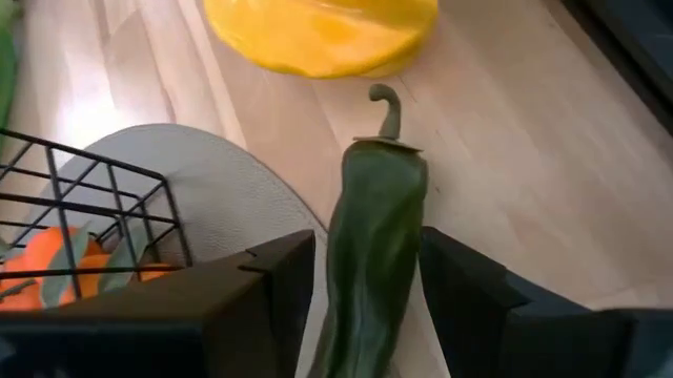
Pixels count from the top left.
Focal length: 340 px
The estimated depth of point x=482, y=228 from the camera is 126 mm.
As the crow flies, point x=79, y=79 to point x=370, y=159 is 300 mm.
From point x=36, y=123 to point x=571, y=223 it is 416 mm.
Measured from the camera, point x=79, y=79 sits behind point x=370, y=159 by 170 mm.
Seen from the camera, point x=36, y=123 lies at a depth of 310 mm.
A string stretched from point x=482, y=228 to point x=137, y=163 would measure 216 mm.
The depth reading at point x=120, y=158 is 236 mm.
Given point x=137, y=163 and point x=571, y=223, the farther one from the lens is point x=137, y=163.
